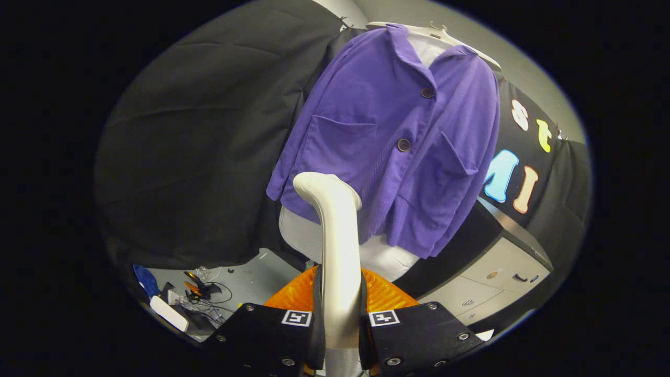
Which is the more distant of the purple jacket at (387, 146) and the white steamer at (337, 251)?
Answer:
The purple jacket.
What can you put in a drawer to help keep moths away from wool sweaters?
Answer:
Cedar blocks or lavender sachets
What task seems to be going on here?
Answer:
The gripper seems to be steaming a hanging garment to smooth it out.
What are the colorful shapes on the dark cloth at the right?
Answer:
They are decorative letters in different colors.
Could you estimate how far the spot at (382, 137) is from the camera (meters)? No need to be exact.
Answer:
Around 0.25 m.
In terms of depth, which comes first from the camera: the spot at (257, 236) or the spot at (364, 115)?
Answer:
The spot at (364, 115).
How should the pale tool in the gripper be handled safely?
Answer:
Hold it firmly by the handle and keep its head, which may be hot, away from people.
